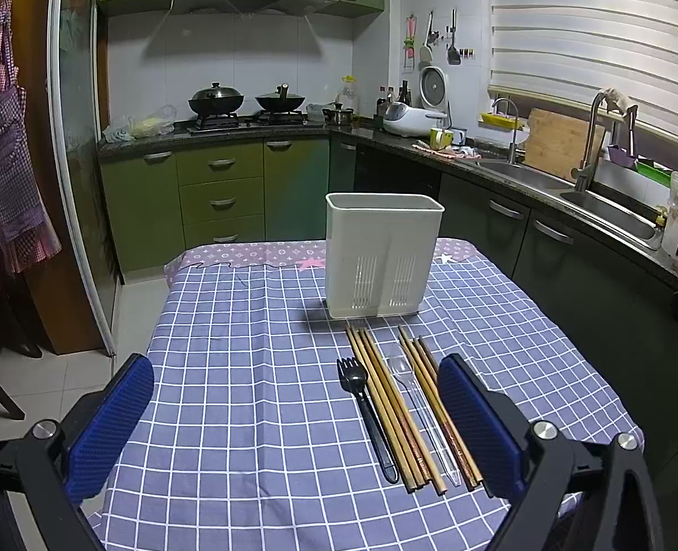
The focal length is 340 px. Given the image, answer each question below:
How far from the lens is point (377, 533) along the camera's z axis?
0.719ft

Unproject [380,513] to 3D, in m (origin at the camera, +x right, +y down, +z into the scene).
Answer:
(0.041, 0.199, 0.236)

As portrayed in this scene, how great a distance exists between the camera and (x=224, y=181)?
171.1cm

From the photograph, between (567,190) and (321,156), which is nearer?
(567,190)

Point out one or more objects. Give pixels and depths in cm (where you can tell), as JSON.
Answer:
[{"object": "clear plastic spoon", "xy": [429, 417]}, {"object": "tiled floor", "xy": [75, 377], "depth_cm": 108.3}, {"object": "black plastic fork", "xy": [367, 416], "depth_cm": 32.8}, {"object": "white slotted utensil holder", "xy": [383, 254], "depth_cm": 42.7}, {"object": "apron", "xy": [11, 149], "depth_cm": 65.1}, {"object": "checked tablecloth", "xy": [253, 388], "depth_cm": 34.8}]

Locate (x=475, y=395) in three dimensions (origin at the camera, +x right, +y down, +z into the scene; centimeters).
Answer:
(4.0, 3.4, 8.9)

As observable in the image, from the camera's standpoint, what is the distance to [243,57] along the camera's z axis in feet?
6.10

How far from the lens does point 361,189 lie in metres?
1.72

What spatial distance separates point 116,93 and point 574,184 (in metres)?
2.49

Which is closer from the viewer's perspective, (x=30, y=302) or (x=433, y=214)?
(x=433, y=214)

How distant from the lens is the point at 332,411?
1.090 feet

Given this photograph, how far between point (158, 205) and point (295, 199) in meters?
0.79

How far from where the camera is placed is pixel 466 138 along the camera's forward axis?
65.34 inches

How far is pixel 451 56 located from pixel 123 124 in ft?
6.19

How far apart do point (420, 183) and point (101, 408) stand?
137.2 centimetres

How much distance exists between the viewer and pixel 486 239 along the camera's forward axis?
42.93 inches

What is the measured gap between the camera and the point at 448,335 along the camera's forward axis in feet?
1.47

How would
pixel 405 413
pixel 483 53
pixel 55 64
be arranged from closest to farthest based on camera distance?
pixel 405 413, pixel 55 64, pixel 483 53
